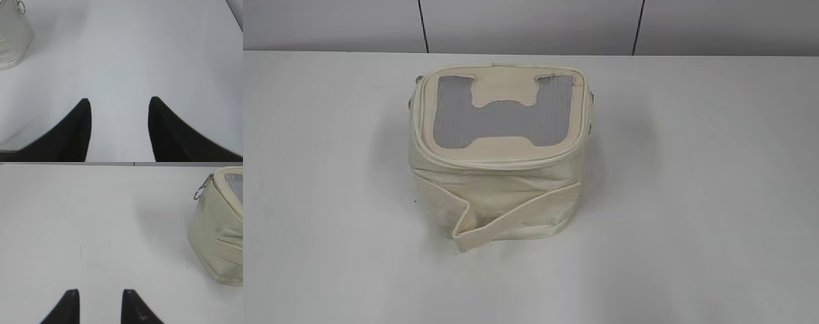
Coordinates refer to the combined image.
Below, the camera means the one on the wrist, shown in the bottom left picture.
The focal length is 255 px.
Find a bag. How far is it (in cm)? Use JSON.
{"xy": [227, 235], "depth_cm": 36.5}
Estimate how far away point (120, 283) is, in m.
0.43
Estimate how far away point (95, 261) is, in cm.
46.2
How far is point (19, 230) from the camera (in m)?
0.52
